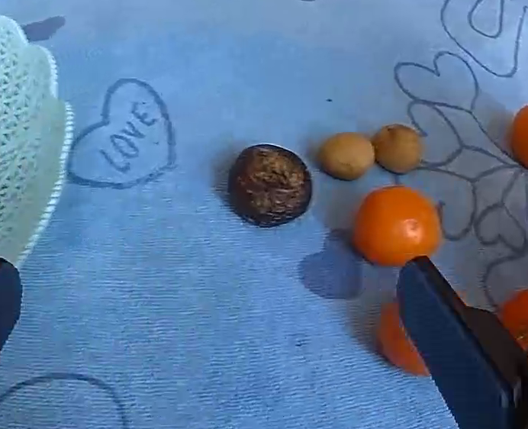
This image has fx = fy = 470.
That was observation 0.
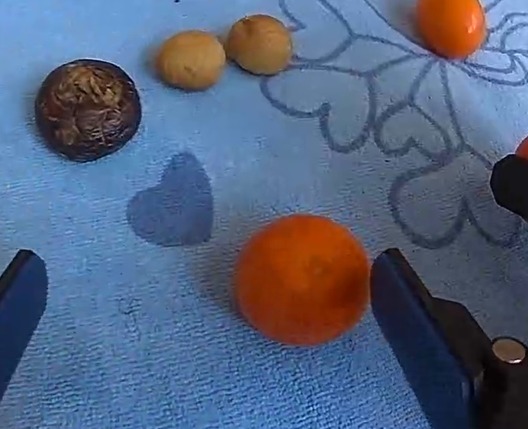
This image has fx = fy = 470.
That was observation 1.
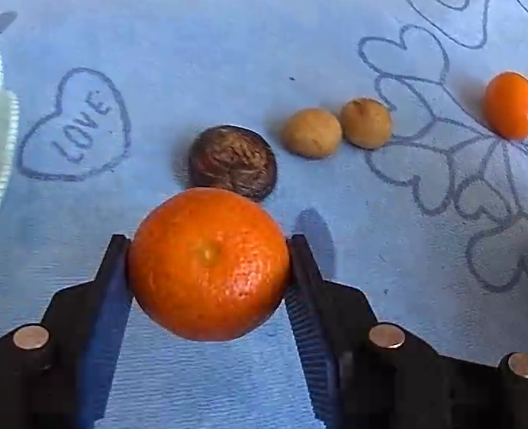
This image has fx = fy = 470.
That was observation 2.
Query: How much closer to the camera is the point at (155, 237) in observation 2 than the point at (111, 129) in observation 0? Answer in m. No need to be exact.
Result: 0.13 m.
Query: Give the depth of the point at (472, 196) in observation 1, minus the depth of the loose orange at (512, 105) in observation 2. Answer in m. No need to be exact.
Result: -0.07 m.
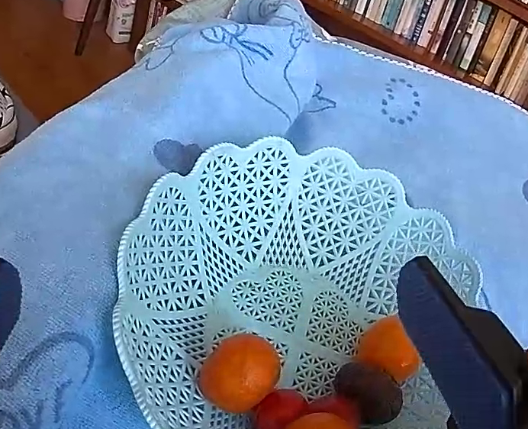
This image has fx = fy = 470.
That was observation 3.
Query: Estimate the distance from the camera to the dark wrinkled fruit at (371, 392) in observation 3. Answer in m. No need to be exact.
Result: Approximately 0.22 m.
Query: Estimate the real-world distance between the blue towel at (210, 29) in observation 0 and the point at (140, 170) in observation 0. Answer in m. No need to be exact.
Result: Approximately 0.13 m.
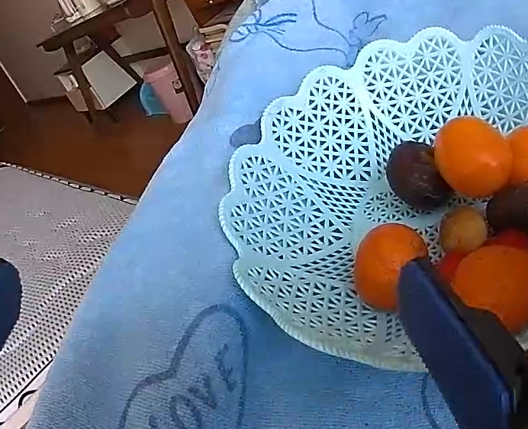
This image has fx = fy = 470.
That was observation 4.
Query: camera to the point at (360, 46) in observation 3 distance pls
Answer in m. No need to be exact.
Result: Approximately 0.55 m.
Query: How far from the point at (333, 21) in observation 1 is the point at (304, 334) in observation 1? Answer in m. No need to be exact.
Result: Approximately 0.16 m.
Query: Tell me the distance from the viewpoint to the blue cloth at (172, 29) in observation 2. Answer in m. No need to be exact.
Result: Approximately 0.28 m.
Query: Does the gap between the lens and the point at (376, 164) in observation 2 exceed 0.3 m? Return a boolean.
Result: False
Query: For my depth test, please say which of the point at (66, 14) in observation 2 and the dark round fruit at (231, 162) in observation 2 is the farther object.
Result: The point at (66, 14) in observation 2.
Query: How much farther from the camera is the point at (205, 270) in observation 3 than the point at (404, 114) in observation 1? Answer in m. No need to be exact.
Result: 0.06 m.
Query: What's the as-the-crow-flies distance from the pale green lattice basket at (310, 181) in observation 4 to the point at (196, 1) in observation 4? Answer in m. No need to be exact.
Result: Approximately 1.86 m.
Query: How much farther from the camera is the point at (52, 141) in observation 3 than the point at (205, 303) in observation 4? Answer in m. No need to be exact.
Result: 0.04 m.
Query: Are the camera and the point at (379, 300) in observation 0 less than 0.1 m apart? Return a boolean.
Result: False
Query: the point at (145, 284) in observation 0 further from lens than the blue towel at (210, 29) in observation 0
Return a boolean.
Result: False
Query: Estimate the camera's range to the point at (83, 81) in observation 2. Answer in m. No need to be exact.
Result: Approximately 0.24 m.
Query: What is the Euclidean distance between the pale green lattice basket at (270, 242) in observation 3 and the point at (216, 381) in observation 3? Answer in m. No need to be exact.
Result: Approximately 0.11 m.
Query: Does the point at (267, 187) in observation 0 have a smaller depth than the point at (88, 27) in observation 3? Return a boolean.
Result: True
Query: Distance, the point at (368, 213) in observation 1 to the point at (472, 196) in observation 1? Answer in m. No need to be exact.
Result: Approximately 0.05 m.
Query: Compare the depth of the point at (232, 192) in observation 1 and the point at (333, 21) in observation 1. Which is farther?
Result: The point at (333, 21) in observation 1.
